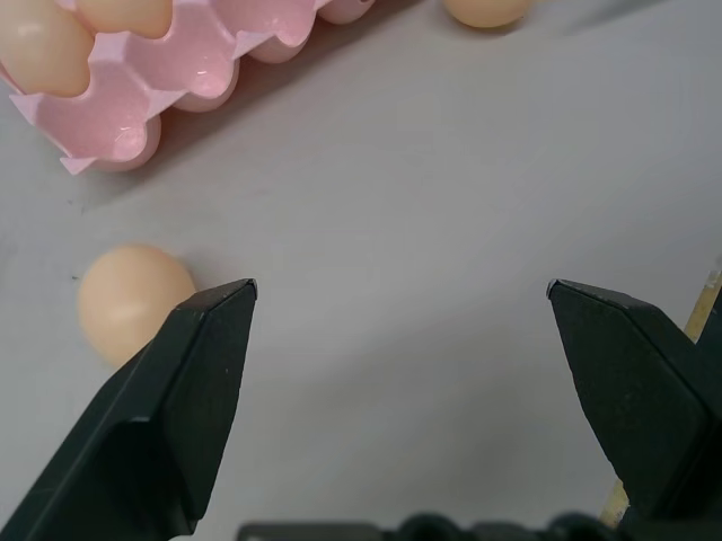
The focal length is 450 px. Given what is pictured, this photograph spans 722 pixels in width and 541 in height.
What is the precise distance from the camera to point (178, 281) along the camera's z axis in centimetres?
15.7

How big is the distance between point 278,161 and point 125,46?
8.1 centimetres

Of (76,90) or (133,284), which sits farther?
(76,90)

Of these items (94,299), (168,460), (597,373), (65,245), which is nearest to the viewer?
(168,460)

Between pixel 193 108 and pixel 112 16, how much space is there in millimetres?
53

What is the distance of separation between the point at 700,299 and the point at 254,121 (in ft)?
0.668

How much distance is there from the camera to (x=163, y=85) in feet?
0.657

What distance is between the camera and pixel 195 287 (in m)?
0.179

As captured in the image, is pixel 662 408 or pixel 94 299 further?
pixel 94 299

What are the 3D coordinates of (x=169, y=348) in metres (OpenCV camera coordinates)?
(-0.029, 0.012, 0.067)

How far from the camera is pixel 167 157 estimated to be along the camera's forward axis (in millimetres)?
208

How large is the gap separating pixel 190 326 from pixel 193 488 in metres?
0.024

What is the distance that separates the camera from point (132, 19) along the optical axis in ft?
0.641

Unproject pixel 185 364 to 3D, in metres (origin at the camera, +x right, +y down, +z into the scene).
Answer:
(-0.026, 0.013, 0.065)

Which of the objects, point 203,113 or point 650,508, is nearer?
point 650,508

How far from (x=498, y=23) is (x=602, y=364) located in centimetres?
19.9

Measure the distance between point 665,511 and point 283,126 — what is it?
7.77 inches

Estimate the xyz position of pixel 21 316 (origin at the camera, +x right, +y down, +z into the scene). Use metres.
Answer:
(-0.139, 0.018, 0.179)

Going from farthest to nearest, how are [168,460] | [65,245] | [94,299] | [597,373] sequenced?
[65,245], [94,299], [597,373], [168,460]

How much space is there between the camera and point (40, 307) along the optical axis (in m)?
0.180

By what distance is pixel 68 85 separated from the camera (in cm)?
19.3

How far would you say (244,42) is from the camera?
0.188m

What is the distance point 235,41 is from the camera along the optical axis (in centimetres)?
20.3
